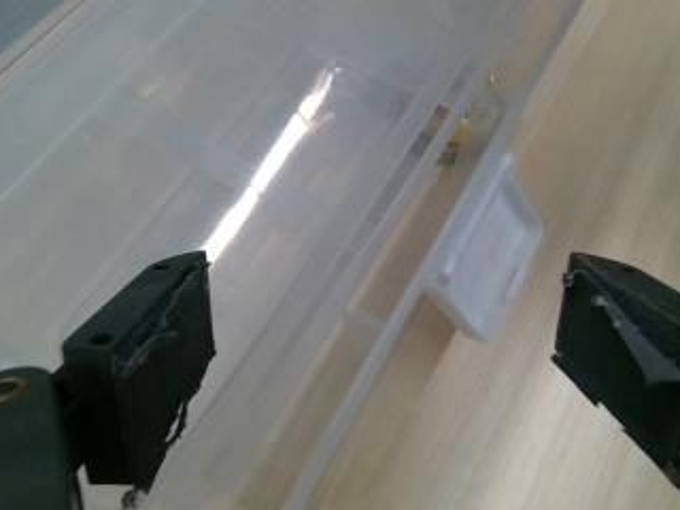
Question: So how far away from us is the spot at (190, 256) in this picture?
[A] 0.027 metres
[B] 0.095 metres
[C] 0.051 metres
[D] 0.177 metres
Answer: [B] 0.095 metres

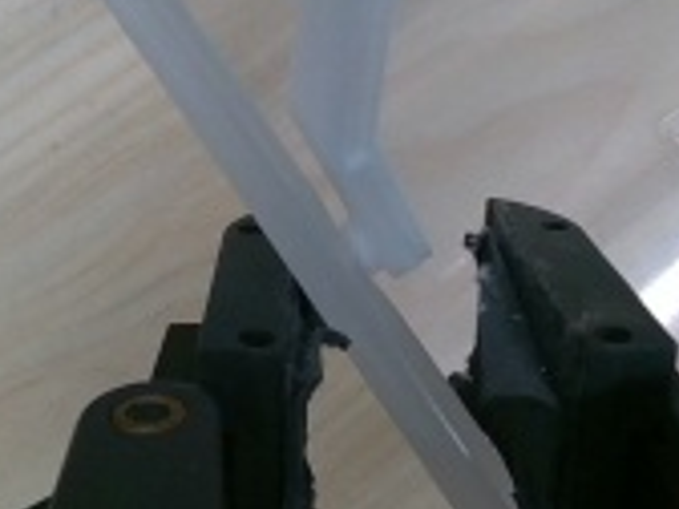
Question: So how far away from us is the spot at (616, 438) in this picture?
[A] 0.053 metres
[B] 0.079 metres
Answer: [B] 0.079 metres

